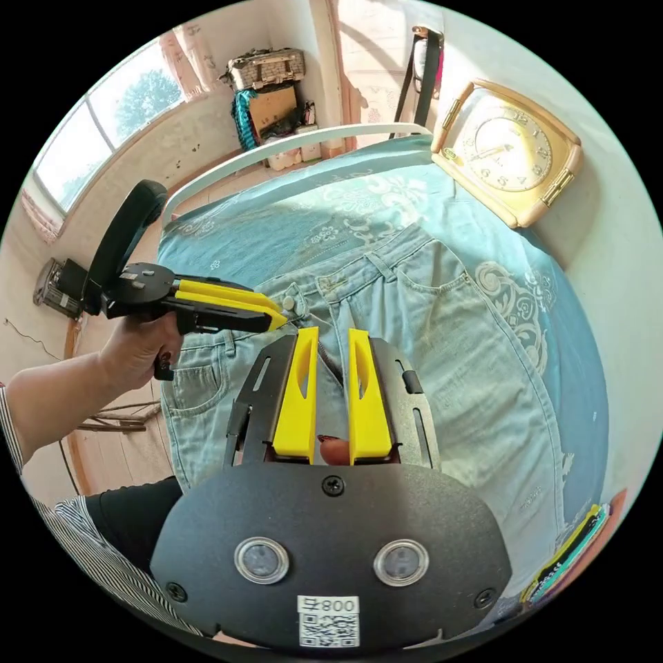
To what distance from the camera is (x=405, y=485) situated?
4.3cm

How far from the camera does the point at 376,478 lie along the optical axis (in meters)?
0.046

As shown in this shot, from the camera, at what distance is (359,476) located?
0.047 meters

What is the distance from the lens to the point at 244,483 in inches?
1.68

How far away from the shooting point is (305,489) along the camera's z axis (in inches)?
1.71

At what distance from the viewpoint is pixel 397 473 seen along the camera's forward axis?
4.7 cm

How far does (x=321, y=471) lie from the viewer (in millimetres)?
48

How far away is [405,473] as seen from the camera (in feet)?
0.153

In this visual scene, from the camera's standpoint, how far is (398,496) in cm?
4.1
